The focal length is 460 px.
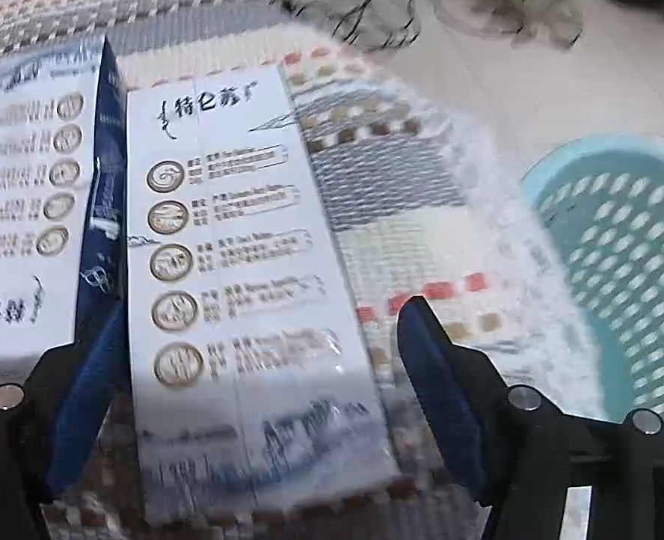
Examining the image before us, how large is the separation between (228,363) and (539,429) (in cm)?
6.6

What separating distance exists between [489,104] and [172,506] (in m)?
1.36

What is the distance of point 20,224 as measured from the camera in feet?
0.36

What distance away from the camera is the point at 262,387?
0.10 m

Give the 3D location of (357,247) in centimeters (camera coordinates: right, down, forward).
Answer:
(0.9, -0.7, 15.3)

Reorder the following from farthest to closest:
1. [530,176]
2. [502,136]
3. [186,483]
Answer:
[502,136]
[530,176]
[186,483]

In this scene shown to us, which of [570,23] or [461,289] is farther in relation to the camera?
[570,23]

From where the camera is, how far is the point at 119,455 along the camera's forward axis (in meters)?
0.12

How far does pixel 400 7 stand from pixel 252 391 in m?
1.69

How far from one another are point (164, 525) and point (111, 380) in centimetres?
5.3

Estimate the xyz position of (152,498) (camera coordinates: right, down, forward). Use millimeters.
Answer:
(-36, 51, 85)

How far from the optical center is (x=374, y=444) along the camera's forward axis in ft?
0.31

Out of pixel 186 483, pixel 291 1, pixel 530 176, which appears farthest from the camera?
pixel 291 1

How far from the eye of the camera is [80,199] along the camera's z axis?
11.8cm

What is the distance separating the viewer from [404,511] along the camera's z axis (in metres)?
0.12

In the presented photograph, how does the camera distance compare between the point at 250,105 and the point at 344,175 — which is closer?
the point at 250,105

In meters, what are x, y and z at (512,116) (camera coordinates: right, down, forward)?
(0.538, -0.422, 1.218)

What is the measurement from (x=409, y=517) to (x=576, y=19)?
6.650ft

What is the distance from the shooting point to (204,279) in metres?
0.11

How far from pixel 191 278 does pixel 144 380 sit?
2.8cm

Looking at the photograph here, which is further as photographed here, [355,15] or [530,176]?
[355,15]

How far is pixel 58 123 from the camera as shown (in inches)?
5.09

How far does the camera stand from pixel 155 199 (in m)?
0.12
